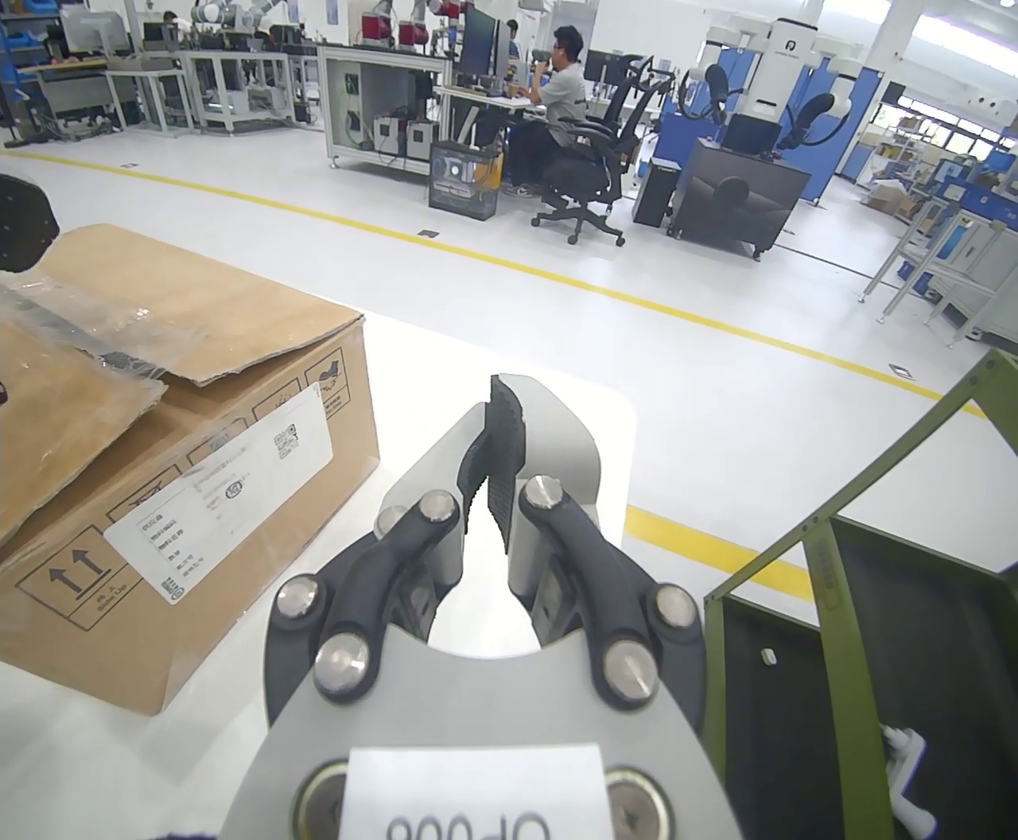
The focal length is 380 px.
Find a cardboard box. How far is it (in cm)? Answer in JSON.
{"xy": [256, 427], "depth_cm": 20.9}
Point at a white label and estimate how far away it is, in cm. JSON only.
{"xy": [181, 532], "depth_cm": 18.8}
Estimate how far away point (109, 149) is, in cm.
317.5
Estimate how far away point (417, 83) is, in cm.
300.5
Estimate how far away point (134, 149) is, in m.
3.195
